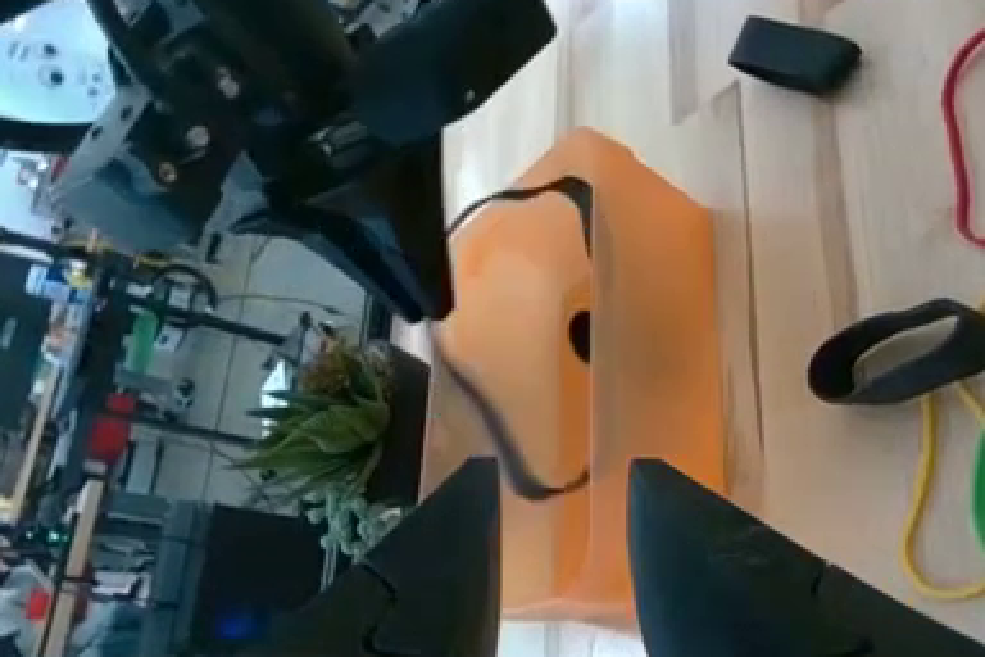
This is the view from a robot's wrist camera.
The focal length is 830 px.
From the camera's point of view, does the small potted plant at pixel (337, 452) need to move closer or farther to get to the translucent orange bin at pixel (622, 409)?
closer
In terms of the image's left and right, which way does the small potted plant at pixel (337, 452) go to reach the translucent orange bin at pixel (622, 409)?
right
